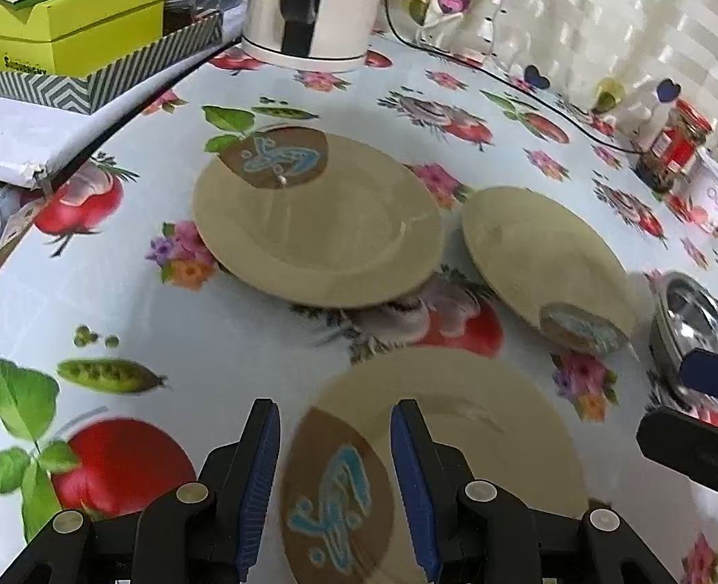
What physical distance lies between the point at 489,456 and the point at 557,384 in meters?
0.07

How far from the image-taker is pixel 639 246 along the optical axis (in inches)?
14.11

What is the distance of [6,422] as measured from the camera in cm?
13.6

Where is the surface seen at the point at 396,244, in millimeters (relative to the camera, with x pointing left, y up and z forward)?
(-22, 28, 244)

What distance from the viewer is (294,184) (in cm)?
25.8

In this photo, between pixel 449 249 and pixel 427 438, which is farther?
pixel 449 249

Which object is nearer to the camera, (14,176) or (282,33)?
(14,176)

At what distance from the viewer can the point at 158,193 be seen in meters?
0.24

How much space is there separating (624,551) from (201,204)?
233 mm

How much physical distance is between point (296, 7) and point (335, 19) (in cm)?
7.1

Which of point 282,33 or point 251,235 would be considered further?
point 282,33

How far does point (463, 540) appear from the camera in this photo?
6.9 cm

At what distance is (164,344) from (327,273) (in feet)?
0.30

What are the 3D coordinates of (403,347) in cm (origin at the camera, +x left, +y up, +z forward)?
(-2.3, -2.8, 21.6)

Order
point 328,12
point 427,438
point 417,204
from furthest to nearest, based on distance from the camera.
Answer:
point 328,12
point 417,204
point 427,438

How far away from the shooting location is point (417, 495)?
8.4cm

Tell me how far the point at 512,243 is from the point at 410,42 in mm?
433

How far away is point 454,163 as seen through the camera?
0.34m

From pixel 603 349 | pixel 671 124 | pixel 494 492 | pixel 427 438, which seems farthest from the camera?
pixel 671 124

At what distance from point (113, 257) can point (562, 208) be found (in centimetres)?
32.8

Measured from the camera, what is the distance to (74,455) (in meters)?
0.14

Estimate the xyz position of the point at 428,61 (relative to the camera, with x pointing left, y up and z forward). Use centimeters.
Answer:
(-10.0, 31.5, 51.1)

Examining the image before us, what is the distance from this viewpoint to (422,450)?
94 mm
